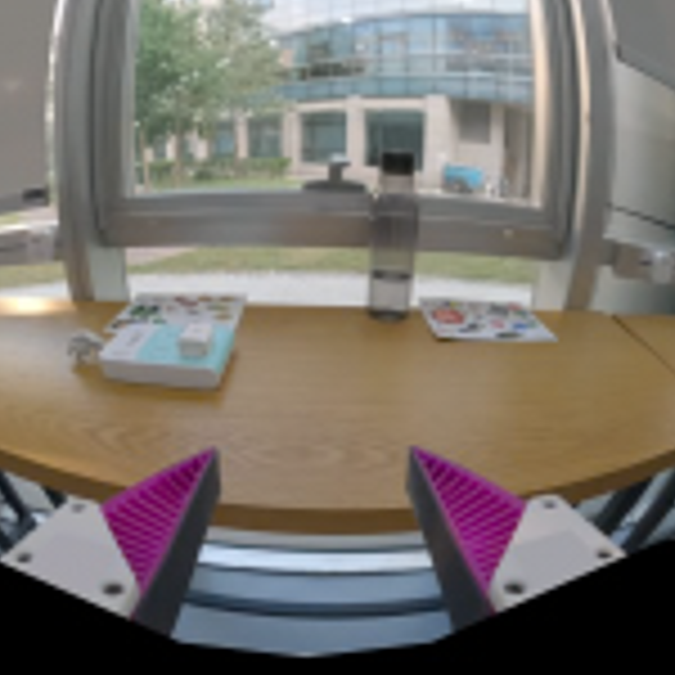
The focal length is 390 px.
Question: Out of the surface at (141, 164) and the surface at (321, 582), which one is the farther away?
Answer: surface at (321, 582)

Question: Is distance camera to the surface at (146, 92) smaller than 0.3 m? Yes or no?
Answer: No

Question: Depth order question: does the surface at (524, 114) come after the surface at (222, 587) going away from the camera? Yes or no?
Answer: No

